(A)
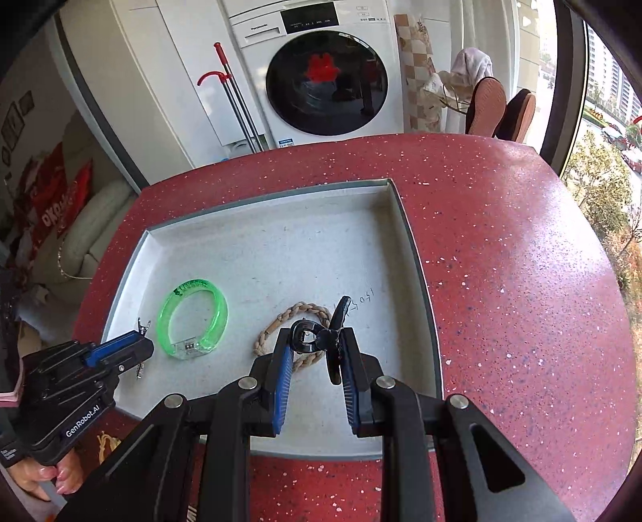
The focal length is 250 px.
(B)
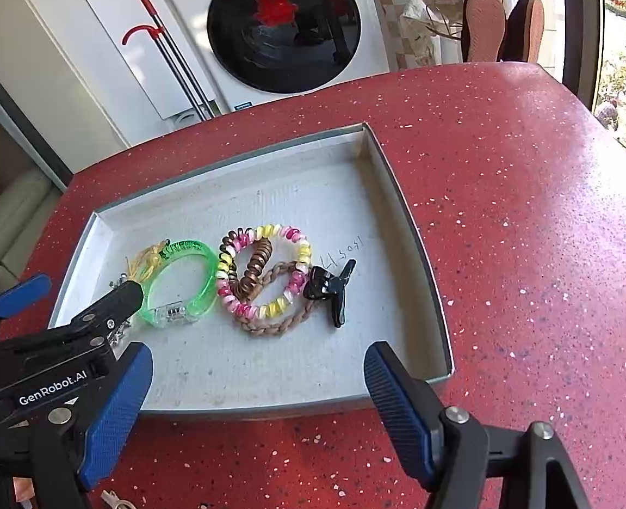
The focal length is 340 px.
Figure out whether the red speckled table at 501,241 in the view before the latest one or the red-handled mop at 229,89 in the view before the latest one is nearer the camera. The red speckled table.
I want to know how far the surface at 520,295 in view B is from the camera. 183 mm.
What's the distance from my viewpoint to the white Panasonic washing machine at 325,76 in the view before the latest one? 739 mm.
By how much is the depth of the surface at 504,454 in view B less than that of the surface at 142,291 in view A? 178 mm.
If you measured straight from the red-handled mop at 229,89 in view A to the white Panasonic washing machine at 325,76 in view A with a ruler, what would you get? 379 mm.
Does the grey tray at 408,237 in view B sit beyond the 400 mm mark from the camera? No.
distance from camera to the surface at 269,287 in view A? 204 mm.
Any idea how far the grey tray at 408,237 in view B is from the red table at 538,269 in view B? 97 mm.
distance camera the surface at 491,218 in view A 197 mm.
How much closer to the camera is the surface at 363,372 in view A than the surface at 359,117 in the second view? 252 mm.
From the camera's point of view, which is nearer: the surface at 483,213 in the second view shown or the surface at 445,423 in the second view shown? The surface at 445,423 in the second view shown.
